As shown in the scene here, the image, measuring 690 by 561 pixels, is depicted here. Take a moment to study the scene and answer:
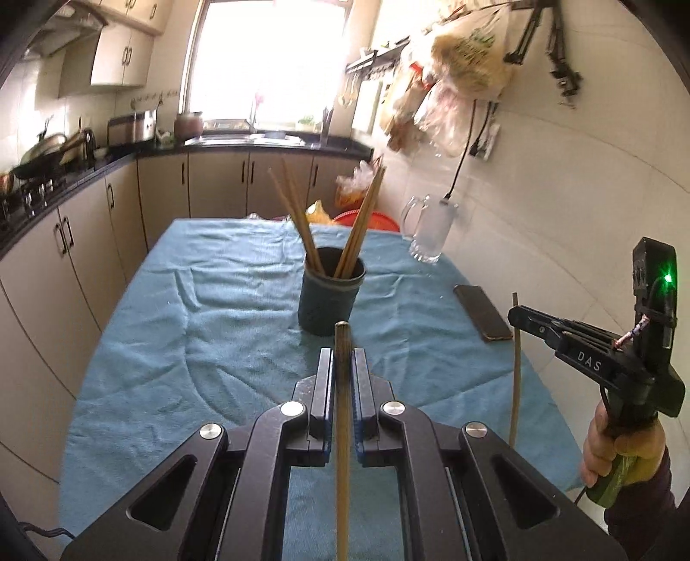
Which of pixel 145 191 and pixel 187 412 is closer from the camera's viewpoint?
pixel 187 412

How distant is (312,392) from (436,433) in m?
0.046

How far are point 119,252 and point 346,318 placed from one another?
1.428 m

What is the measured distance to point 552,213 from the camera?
17.42 inches

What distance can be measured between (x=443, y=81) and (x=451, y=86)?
3.1 cm

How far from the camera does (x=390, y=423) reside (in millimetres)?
74

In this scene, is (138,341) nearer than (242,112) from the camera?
Yes

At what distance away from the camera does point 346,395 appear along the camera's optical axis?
12.0 cm

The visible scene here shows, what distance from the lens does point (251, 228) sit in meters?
0.588

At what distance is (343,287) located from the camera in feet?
1.051

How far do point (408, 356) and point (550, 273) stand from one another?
1.317 ft

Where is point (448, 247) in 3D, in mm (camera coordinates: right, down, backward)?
(352, -133, -830)

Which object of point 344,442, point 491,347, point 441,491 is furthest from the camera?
point 491,347

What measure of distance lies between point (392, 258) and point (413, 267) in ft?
0.177

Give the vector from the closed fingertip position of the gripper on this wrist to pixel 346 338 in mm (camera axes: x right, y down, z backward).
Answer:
(2, -9, -1)

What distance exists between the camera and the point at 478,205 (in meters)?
0.681

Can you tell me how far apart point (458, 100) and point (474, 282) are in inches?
22.77

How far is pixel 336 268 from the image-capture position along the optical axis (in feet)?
1.236

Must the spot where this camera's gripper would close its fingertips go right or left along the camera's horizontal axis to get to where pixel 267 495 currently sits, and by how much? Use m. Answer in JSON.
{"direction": "left", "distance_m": 0.016}

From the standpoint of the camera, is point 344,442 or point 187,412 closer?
point 344,442

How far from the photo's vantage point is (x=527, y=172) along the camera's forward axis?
1.625ft

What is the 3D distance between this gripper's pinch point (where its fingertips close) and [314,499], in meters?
0.178

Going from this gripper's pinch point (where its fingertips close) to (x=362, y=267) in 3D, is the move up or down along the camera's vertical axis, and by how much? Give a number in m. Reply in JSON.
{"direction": "up", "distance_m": 0.061}

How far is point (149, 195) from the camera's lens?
1238 mm

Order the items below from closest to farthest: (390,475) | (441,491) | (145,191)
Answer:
1. (441,491)
2. (390,475)
3. (145,191)

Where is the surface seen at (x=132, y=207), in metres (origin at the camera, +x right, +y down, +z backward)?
(-1.246, -0.474, -1.146)

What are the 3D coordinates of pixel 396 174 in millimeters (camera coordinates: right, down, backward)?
(253, -539, -1163)
